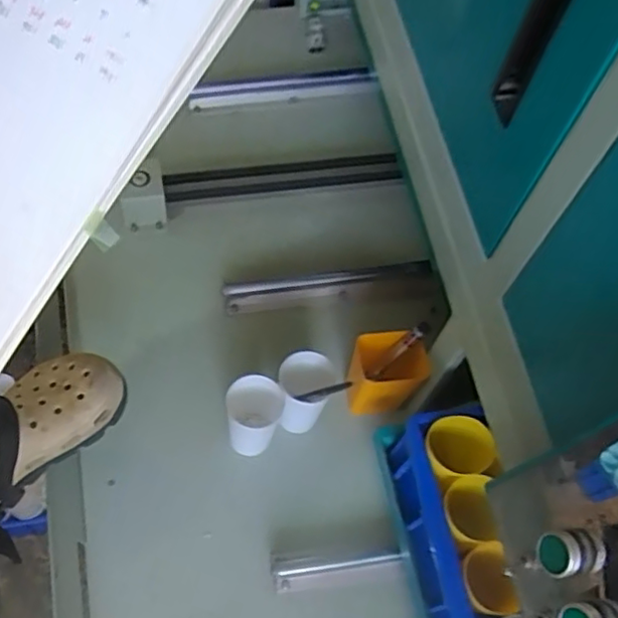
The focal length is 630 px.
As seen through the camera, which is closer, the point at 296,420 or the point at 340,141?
the point at 296,420

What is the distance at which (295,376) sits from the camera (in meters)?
0.725

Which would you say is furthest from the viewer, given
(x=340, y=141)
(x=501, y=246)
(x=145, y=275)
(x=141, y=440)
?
(x=340, y=141)

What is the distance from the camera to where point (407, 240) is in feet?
2.978

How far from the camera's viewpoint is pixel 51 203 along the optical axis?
0.997 feet

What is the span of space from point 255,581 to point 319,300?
0.385m

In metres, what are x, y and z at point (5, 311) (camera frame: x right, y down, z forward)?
(-0.150, 0.003, 0.300)

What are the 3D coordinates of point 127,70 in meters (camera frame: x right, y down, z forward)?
(-0.084, -0.102, 0.306)

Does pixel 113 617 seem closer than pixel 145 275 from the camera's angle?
Yes

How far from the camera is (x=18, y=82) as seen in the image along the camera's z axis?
31.6 centimetres

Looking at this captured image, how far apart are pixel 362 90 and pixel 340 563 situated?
0.708 m

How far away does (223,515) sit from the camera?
27.20 inches

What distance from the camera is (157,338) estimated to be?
31.13 inches

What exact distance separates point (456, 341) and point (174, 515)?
1.184ft

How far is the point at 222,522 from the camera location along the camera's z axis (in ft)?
2.250

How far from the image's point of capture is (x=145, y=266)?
84.1cm

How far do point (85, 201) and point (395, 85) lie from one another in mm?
563

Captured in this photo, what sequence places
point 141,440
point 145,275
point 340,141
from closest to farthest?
point 141,440
point 145,275
point 340,141

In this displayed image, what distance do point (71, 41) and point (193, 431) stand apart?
0.507m

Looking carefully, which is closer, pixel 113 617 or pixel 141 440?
pixel 113 617

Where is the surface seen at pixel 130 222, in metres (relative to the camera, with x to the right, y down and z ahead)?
(-0.246, -0.106, 0.874)

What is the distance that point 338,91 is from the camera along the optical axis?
3.438 feet

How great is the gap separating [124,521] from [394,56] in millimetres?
595
